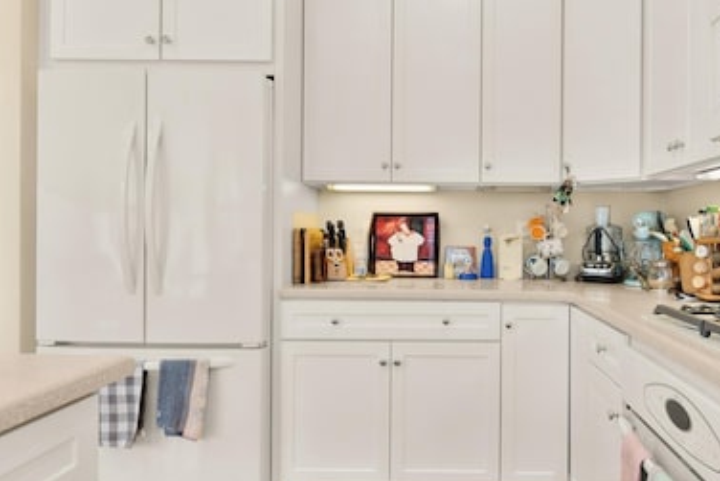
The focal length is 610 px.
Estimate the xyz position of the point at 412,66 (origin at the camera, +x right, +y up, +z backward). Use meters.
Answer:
(0.25, 0.81, -2.85)

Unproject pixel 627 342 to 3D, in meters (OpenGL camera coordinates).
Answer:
(0.76, -0.29, -1.65)

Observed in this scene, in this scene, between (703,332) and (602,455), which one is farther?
(602,455)

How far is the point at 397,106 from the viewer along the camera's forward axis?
2860 mm

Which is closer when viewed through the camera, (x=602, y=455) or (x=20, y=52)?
(x=602, y=455)

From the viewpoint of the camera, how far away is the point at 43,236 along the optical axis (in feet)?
8.73

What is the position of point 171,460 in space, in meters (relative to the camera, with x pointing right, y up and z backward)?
(-0.73, -0.88, -2.59)

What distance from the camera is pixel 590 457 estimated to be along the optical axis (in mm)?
2062

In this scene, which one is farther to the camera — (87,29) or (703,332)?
(87,29)

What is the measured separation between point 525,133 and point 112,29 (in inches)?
71.1

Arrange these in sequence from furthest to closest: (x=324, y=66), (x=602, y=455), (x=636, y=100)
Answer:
(x=324, y=66) > (x=636, y=100) > (x=602, y=455)

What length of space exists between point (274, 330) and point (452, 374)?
756 mm

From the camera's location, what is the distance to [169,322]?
2.57 metres

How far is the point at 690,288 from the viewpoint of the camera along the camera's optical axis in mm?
2090

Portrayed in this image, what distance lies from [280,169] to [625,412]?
1.64 meters

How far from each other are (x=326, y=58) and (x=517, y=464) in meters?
1.99

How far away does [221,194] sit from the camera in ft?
8.34

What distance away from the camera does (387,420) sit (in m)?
2.55

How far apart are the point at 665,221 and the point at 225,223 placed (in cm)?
201

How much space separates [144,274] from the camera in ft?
8.47

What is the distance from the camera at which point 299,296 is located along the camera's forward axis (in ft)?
8.48

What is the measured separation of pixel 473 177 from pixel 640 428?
5.17 feet

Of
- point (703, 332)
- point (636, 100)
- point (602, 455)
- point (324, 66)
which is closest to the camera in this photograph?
point (703, 332)
